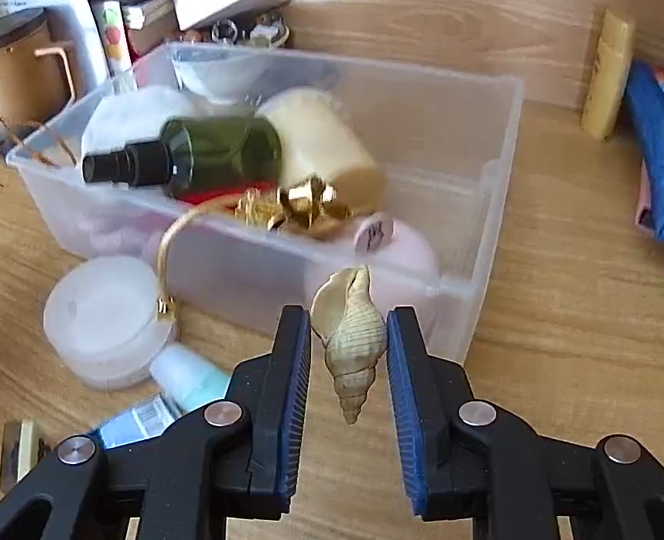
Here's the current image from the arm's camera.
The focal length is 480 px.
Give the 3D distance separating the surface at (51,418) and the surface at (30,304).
0.083 meters
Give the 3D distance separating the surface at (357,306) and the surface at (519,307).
0.142 meters
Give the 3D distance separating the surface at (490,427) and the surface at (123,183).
0.178 meters
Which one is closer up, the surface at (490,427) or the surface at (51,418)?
The surface at (490,427)
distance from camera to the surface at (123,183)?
0.193 meters
